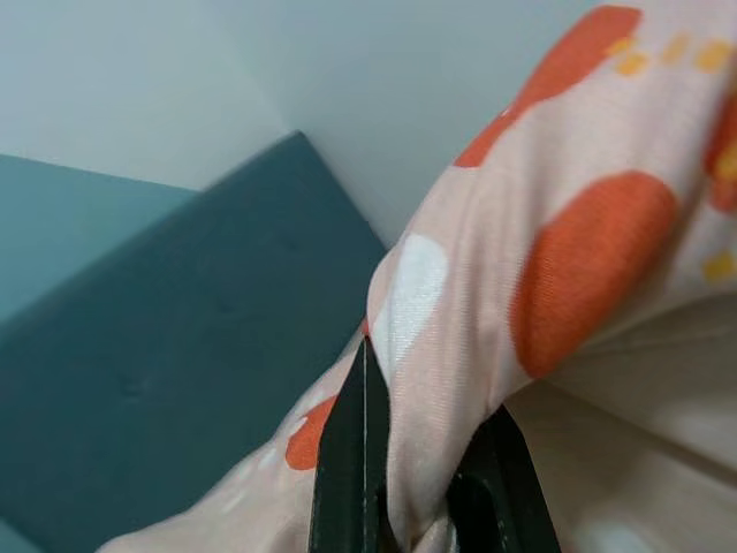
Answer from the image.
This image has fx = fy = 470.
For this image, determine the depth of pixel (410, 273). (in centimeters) The depth is 7.5 centimeters.
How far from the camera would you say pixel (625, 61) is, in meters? Estimated at 0.074 meters.
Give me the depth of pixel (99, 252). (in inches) I'd say 34.2 inches.
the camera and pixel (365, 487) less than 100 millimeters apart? yes
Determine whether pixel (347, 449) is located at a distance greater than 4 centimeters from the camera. yes
